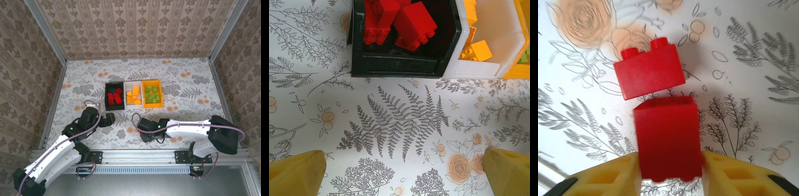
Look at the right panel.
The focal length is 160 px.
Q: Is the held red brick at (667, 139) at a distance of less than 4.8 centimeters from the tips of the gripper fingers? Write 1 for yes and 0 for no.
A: 1
